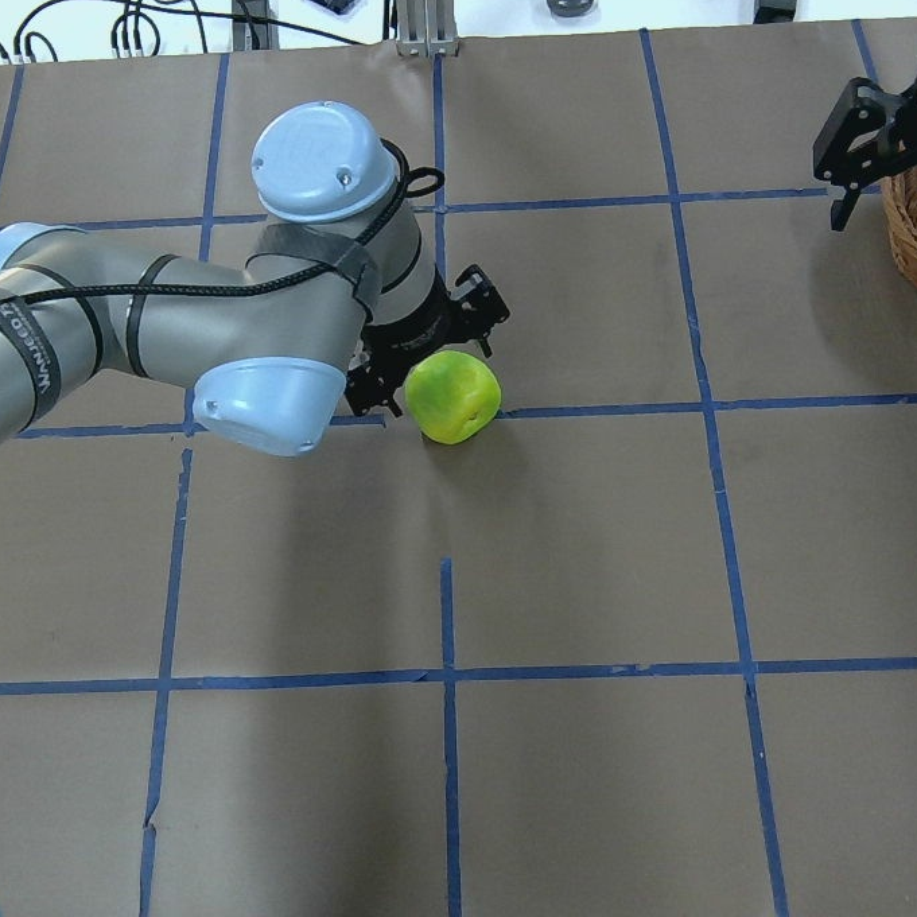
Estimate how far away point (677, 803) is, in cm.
73.8
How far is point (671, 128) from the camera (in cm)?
100.4
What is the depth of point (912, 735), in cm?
74.7
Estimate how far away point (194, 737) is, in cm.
77.4
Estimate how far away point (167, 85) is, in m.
1.078
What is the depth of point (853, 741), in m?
0.745
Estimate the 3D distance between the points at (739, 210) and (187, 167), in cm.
58.8
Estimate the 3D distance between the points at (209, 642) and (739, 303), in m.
0.589
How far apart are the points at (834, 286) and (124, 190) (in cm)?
74.0
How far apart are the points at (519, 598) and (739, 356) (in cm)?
32.0
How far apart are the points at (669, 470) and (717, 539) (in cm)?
7.3
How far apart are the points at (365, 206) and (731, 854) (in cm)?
55.4
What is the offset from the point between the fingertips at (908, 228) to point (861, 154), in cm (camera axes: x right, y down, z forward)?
-4.6, -4.0, -3.2
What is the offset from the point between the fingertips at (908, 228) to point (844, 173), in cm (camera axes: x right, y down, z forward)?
-5.8, -2.7, -3.5
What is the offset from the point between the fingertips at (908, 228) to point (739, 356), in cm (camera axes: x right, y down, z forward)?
-2.1, 6.4, 27.0
